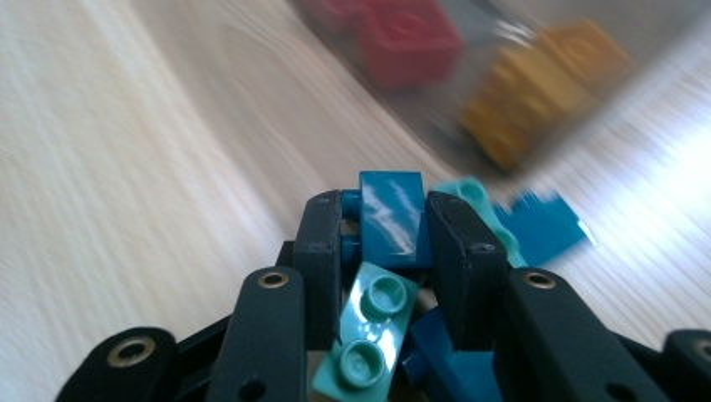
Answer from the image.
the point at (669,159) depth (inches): 7
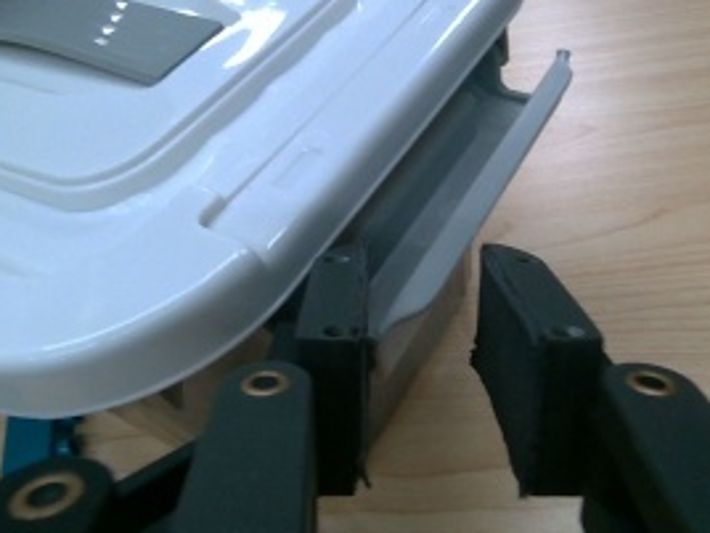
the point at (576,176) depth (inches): 10
